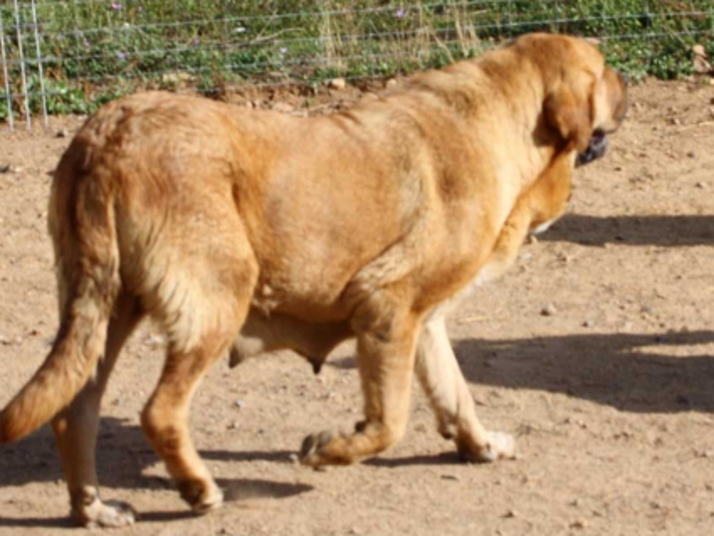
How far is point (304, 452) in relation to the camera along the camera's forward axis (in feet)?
17.6

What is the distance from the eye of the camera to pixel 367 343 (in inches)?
209

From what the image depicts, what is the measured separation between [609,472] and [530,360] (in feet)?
3.96

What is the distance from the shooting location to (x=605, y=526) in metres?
5.22

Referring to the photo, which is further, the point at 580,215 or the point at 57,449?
the point at 580,215

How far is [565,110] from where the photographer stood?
5.55 meters

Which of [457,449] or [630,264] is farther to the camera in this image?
[630,264]

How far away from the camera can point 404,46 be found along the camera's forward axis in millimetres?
11287

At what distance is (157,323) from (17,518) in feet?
3.17

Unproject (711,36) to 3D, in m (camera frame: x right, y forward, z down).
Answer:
(2.50, 11.34, -1.63)

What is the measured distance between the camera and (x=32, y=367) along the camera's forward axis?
22.6 feet

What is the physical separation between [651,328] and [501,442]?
5.14ft

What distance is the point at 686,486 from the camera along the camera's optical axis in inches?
217

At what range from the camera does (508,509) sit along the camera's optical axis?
17.7 feet

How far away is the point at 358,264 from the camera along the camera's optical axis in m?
5.27

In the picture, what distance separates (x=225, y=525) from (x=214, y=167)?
3.93ft

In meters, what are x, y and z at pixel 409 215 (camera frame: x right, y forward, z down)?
(0.17, 5.30, -0.17)

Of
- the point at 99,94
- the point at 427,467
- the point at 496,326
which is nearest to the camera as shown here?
the point at 427,467

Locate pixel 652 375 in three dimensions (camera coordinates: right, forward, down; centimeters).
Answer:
(121, 659, 44)

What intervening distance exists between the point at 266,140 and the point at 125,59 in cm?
626

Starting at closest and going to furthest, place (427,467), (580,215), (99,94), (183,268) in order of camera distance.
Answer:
(183,268) < (427,467) < (580,215) < (99,94)

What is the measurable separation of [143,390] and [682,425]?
2169 millimetres

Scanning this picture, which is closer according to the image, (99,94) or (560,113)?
(560,113)
